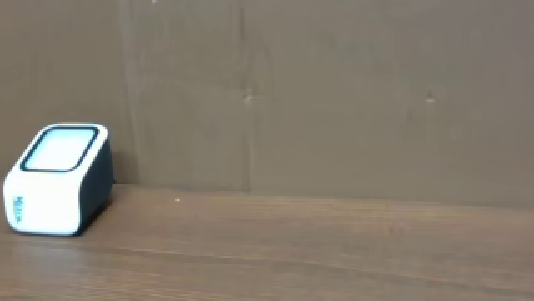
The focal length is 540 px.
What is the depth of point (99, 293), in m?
0.471
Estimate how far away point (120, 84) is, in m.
0.649
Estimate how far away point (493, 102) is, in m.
0.535
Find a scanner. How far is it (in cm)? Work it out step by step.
Location: (55, 179)
Endpoints: (4, 180), (114, 180)
Size in the image = 114 − 4 = 110 px
Actual size ≈ 12.0 cm
Depth = focal length × actual size ÷ size in the image = 540 × 12.0 ÷ 110 = 58.9 cm
